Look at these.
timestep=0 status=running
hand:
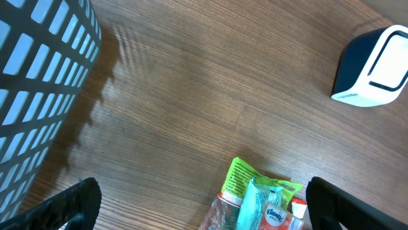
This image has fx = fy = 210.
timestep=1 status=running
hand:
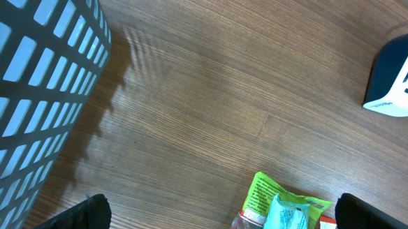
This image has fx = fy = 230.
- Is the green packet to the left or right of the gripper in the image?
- right
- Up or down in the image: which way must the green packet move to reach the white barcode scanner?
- up
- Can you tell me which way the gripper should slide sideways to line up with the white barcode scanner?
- right
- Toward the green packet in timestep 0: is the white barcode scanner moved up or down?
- down
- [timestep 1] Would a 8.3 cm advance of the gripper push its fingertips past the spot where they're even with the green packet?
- no
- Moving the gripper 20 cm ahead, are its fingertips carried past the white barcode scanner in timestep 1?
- no
